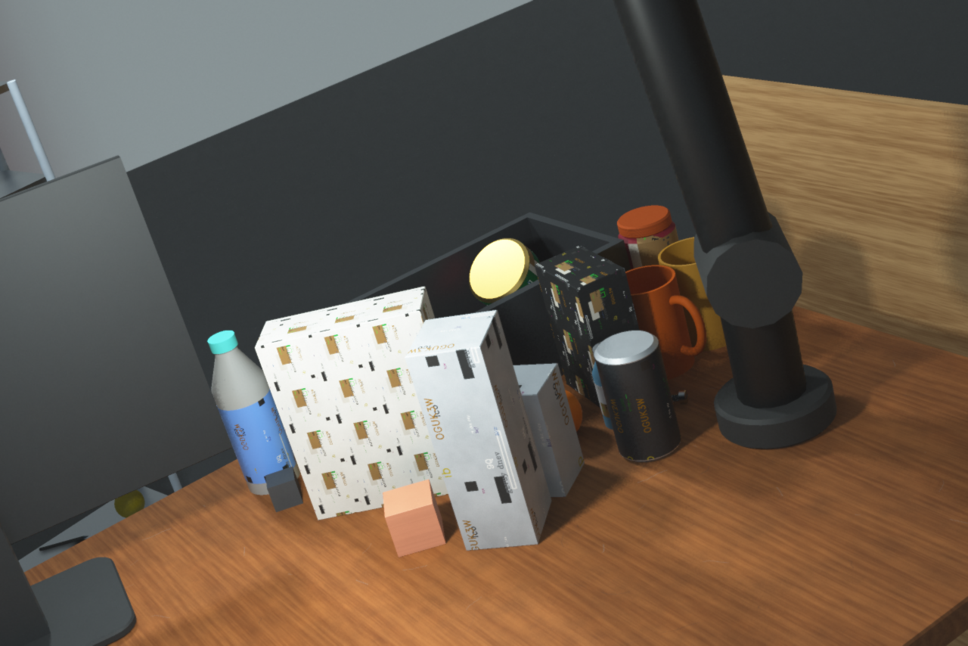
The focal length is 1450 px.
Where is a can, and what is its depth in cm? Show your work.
Position in the image: (501, 270)
Edges: (468, 285), (532, 251)
Apparent size = √((532 - 468)² + (285 - 251)²) = 72 px
Actual size ≈ 8.8 cm
Distance = focal length × actual size / apparent size = 1450 × 8.8 / 72 = 177.2 cm
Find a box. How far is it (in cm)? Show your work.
Position in the image: (479, 430)
Edges: (446, 316), (511, 546)
Apparent size = √((511 - 446)² + (546 - 316)²) = 239 px
Actual size ≈ 23.3 cm
Distance = focal length × actual size / apparent size = 1450 × 23.3 / 239 = 141.4 cm
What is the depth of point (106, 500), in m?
1.480
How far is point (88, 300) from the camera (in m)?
1.414
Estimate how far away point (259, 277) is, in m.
4.493
